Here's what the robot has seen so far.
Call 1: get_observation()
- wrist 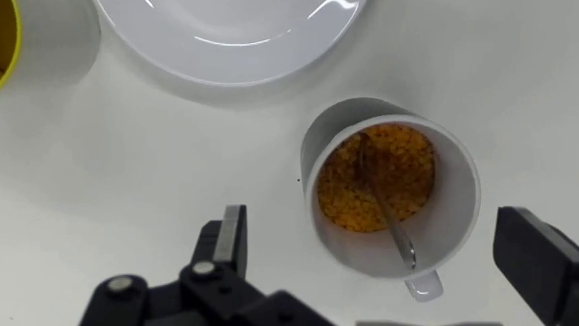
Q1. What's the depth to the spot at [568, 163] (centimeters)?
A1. Roughly 33.1 cm.

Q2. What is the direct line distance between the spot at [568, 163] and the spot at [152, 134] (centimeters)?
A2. About 29.7 cm, straight-line.

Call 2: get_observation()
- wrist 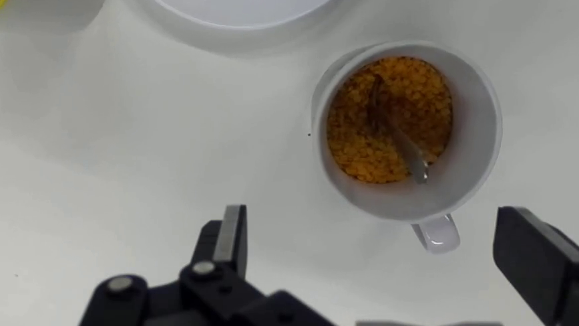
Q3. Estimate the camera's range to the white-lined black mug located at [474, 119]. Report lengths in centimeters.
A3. Looks like 23.7 cm.

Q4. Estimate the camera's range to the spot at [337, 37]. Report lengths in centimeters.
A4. It's 30.4 cm away.

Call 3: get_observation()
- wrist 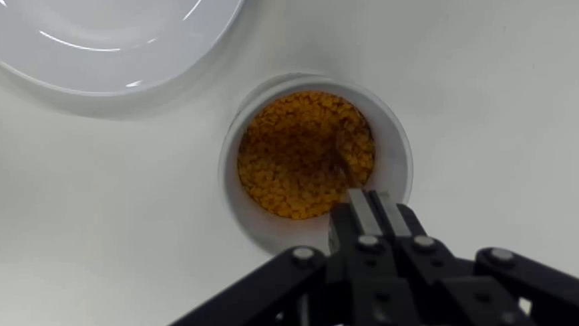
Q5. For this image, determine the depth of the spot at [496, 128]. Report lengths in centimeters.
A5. Approximately 31.2 cm.

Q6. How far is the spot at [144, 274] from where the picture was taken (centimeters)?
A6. It's 31.5 cm away.

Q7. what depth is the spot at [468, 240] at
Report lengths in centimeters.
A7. Roughly 32.8 cm from the viewpoint.

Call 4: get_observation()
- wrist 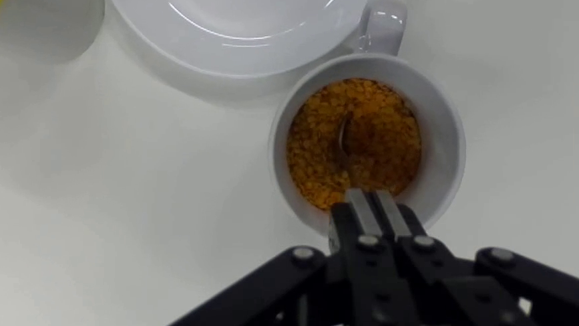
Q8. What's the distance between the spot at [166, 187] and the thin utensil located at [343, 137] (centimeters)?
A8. My estimate is 15.2 cm.

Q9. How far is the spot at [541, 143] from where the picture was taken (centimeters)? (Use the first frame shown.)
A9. Maybe 32.8 cm.

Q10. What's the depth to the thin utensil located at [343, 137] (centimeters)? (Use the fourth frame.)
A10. About 20.7 cm.

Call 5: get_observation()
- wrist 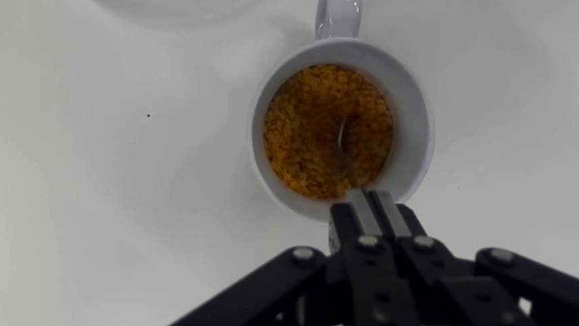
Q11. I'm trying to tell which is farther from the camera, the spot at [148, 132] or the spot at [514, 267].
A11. the spot at [148, 132]

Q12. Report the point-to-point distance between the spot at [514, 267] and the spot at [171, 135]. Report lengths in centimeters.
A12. Close to 23.8 cm.

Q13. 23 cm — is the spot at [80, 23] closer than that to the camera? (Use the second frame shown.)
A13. no

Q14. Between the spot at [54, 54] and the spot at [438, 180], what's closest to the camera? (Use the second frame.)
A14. The spot at [438, 180] is nearer.

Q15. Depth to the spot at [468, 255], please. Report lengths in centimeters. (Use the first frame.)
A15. About 34.8 cm from the camera.

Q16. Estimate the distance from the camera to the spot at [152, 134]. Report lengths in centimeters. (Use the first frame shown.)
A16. That's 32.2 cm.

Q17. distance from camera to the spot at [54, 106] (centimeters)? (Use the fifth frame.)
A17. Looks like 30.1 cm.

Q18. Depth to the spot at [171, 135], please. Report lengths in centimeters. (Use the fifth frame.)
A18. Roughly 30.6 cm.

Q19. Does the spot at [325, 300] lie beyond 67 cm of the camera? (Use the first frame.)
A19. no

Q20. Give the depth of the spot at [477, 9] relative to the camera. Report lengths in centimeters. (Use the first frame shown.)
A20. Looks like 30.5 cm.

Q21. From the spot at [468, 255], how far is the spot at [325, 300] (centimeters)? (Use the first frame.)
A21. Approximately 11.3 cm.

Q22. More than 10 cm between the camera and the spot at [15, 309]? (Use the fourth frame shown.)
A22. yes

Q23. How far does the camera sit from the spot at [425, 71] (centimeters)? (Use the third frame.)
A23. It's 30.0 cm away.

